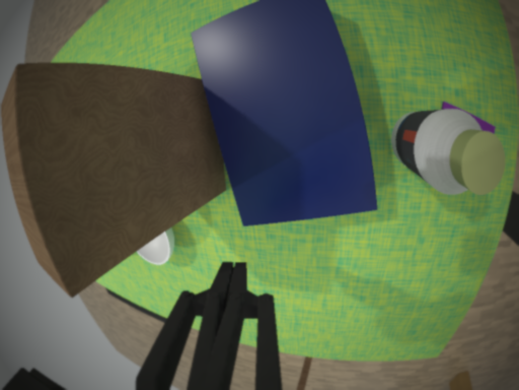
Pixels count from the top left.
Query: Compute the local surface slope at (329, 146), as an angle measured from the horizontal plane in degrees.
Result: 0
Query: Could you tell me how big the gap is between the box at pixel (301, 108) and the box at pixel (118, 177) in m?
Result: 0.01
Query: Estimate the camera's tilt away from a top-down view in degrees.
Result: 27
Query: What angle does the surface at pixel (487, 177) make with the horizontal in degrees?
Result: 0
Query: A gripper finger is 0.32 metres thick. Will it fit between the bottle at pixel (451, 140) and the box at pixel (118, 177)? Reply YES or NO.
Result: NO
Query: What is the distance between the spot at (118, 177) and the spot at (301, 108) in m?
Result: 0.12
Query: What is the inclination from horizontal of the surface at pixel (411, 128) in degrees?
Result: 90
